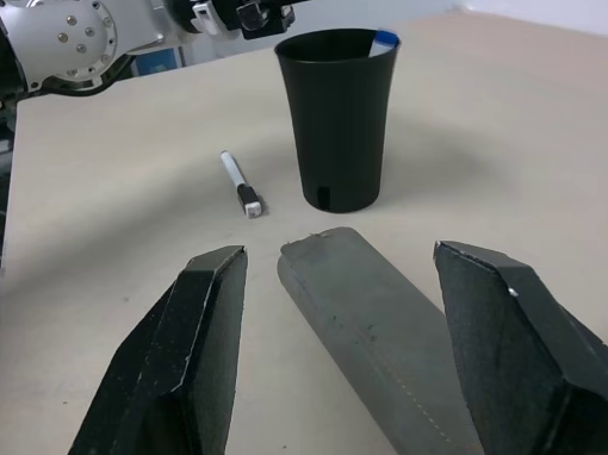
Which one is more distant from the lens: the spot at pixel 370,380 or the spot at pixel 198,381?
spot at pixel 370,380
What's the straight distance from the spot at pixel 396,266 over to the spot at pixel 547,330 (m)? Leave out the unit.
0.223
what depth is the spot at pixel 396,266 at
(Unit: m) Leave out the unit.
0.289
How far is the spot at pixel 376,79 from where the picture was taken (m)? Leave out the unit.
0.274
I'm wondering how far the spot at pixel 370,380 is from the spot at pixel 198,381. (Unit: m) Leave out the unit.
0.151
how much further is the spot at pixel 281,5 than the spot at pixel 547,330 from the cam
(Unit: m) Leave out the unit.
0.202
